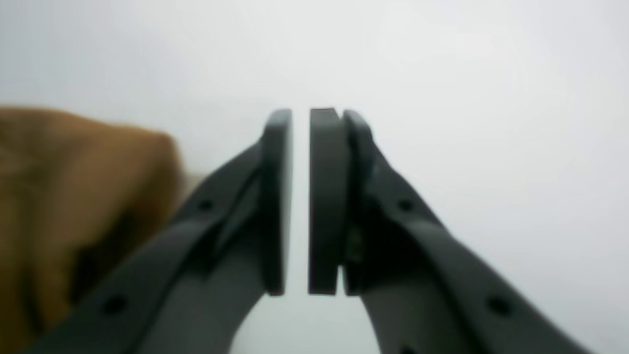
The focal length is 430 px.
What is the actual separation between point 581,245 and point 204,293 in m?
0.110

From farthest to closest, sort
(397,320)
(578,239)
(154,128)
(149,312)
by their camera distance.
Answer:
(154,128) > (578,239) > (397,320) > (149,312)

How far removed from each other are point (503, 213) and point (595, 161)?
30 millimetres

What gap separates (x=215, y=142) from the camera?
0.582 ft

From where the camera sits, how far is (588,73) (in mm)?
131

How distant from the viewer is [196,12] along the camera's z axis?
18.9 cm

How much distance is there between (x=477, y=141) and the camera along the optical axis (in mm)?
141

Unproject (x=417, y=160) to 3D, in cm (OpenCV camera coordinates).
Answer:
(3.5, -0.6, 14.7)

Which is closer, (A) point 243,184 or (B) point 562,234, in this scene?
(A) point 243,184

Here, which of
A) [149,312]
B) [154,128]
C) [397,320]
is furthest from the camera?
[154,128]

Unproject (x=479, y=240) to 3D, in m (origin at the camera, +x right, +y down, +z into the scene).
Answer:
(0.052, 0.020, 0.137)

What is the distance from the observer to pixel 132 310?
0.061 m

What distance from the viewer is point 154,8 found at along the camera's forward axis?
0.649 feet

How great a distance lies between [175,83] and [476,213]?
13.4cm

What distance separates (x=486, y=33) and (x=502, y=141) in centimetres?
3.7

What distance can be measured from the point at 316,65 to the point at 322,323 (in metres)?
0.095

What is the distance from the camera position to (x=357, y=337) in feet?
0.484

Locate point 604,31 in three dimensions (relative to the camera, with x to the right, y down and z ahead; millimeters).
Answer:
(89, -45, 131)

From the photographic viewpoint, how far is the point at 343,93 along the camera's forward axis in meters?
0.160

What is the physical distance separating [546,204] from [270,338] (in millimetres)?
104

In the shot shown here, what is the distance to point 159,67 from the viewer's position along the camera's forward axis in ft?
0.633

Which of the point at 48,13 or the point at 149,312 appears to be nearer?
the point at 149,312
